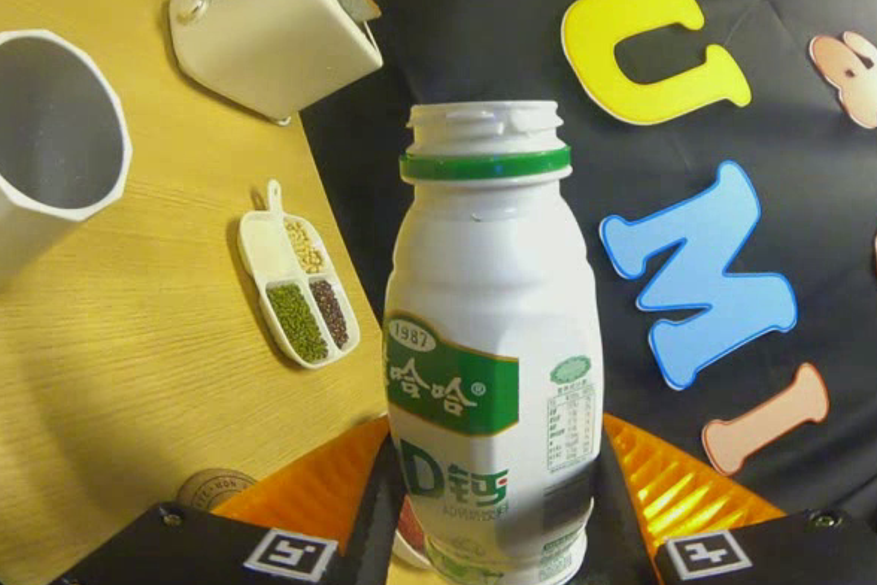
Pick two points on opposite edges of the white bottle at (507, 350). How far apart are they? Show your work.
True size ≈ 5.2 cm
Edges: (385, 357), (602, 346)
Apparent size = √((602 - 385)² + (357 - 346)²) = 217 px
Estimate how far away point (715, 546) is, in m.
0.07
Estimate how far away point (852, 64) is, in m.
0.84
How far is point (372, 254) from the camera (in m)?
0.84
